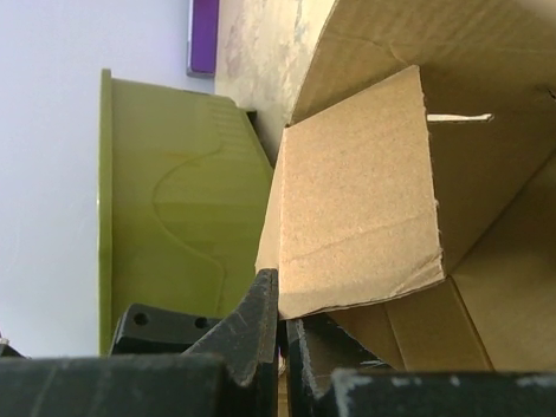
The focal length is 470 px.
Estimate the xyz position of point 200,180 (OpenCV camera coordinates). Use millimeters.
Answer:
(-65, -24, 395)

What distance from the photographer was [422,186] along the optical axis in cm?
10.3

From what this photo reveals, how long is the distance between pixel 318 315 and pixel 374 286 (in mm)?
14

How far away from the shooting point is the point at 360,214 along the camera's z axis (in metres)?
0.109

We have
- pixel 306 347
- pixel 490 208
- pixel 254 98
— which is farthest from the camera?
pixel 254 98

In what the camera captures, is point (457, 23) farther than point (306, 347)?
Yes

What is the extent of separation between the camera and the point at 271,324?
0.097 m

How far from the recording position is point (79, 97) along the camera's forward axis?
0.726 m

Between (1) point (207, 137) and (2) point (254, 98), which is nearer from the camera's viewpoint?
(1) point (207, 137)

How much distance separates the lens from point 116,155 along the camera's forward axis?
1.221ft

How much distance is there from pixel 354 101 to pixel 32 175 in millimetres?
690

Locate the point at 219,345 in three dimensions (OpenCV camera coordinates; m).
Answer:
(-0.011, 0.025, 0.086)

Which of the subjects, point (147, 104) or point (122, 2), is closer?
point (147, 104)

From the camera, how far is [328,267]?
0.353 ft

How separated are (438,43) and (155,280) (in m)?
0.324

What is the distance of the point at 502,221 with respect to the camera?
20.1cm

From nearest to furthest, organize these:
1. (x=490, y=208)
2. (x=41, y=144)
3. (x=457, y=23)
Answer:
(x=457, y=23)
(x=490, y=208)
(x=41, y=144)

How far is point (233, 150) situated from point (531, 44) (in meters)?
0.338

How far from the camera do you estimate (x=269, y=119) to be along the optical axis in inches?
19.92

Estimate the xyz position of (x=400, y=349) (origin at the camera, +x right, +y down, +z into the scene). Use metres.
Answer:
(0.053, 0.061, 0.197)

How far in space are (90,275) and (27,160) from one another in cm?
19.5

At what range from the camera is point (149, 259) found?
37.6cm
